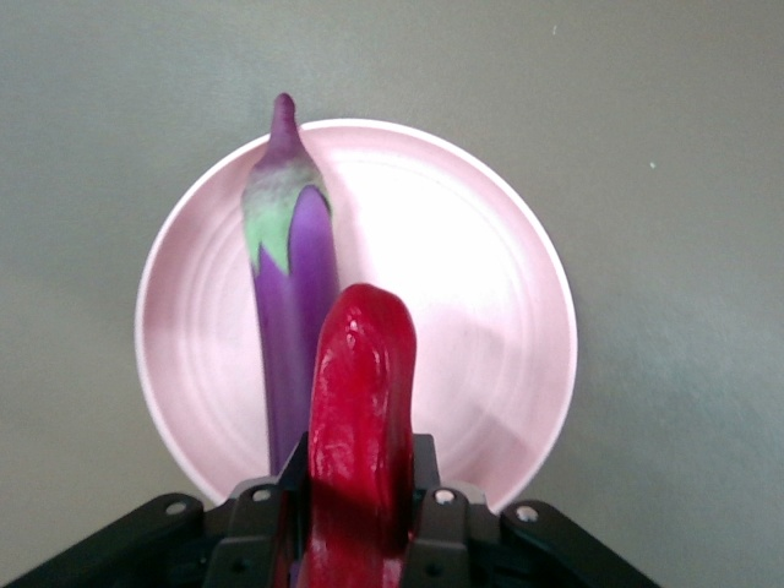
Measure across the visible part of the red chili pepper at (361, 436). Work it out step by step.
True span ~ 2.8 cm
Opposite edges: (309, 434), (412, 439)
Apparent span = sqrt((412 - 309)**2 + (439 - 434)**2) = 103 px
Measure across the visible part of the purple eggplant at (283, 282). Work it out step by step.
True span ~ 3.2 cm
Opposite edges: (253, 286), (336, 277)
Apparent span = sqrt((336 - 253)**2 + (286 - 277)**2) = 83 px
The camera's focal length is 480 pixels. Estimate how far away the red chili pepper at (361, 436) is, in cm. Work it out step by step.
Distance = focal length * true span / apparent span = 480 * 2.8 / 103 = 13.0 cm
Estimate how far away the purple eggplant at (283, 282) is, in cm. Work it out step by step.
Distance = focal length * true span / apparent span = 480 * 3.2 / 83 = 18.5 cm
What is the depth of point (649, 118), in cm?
21.0
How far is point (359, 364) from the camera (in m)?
0.120
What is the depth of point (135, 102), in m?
0.231
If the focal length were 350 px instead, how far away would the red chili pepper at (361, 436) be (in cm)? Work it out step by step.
Distance = focal length * true span / apparent span = 350 * 2.8 / 103 = 9.5 cm
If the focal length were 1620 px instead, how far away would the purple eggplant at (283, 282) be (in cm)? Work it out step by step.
Distance = focal length * true span / apparent span = 1620 * 3.2 / 83 = 62.5 cm
